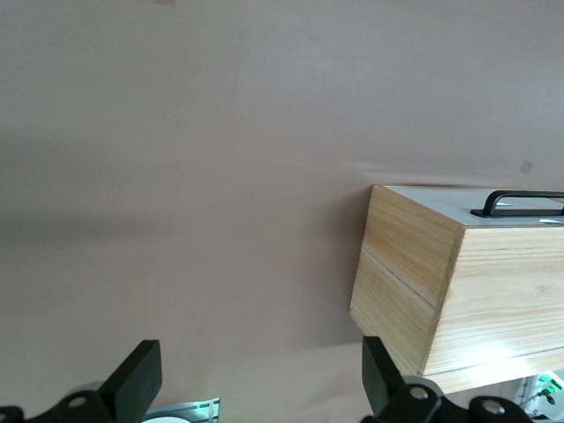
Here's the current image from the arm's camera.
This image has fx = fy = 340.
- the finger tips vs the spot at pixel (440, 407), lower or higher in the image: higher
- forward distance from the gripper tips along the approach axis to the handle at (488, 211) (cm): 29
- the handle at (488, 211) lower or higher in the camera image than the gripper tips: higher
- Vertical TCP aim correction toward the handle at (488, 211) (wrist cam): up
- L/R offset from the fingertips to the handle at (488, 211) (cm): right 28
